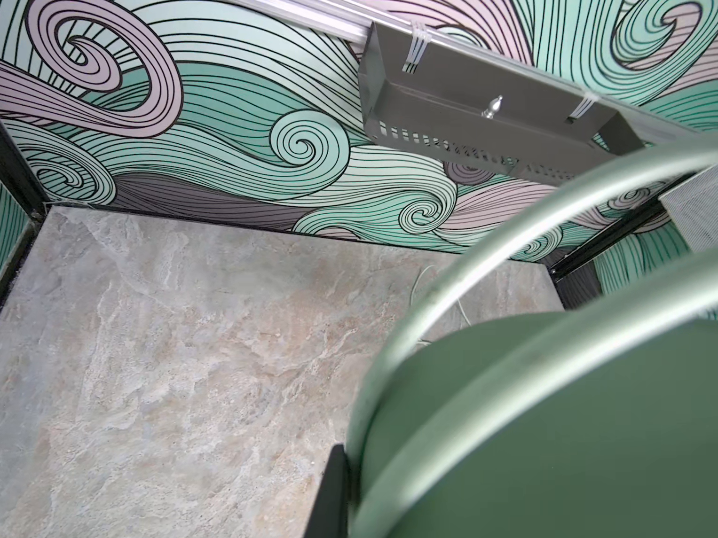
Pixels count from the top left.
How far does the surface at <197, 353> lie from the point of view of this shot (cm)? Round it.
Approx. 50 cm
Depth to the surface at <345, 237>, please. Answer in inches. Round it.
Approx. 29 in
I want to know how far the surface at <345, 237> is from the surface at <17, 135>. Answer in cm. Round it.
Approx. 57 cm
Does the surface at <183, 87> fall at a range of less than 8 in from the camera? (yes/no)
No
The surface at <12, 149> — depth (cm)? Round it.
Approx. 48 cm
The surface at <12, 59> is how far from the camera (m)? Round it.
Approx. 0.40 m
